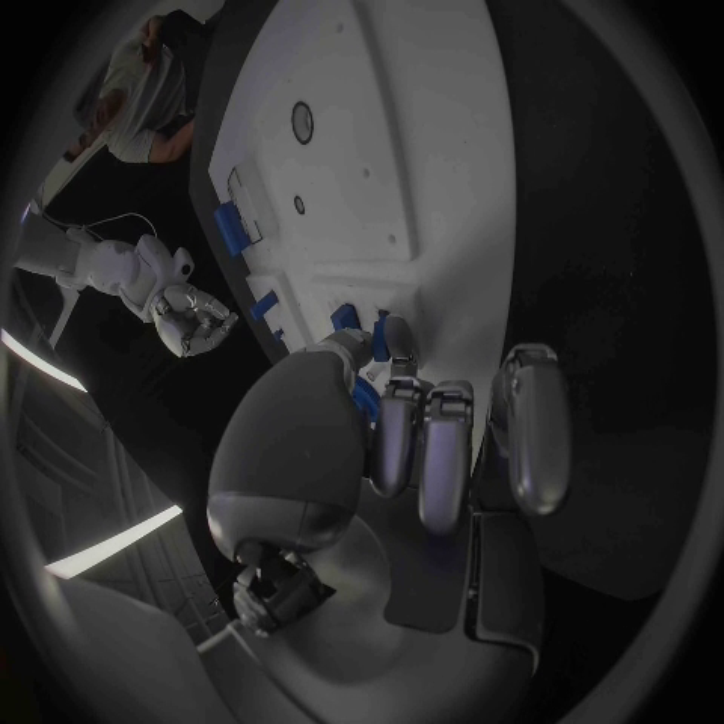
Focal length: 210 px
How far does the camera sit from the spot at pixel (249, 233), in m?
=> Around 0.194 m.
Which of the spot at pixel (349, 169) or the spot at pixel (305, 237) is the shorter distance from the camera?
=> The spot at pixel (349, 169).
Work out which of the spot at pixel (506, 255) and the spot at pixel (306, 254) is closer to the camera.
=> The spot at pixel (506, 255).
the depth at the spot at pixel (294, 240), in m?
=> Around 0.179 m.
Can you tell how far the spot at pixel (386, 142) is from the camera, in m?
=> Around 0.072 m.
